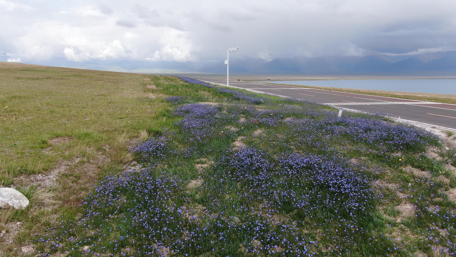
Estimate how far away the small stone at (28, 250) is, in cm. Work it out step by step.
Edge pixels: (21, 250), (34, 249)
Physical size ≈ 20.3 cm
Size in the image = √((34 − 21)² + (250 − 249)²) = 13 px
Focal length ≈ 230 px
Depth = focal length × physical size ÷ size in the image = 230 × 20.3 ÷ 13 = 359.2 cm
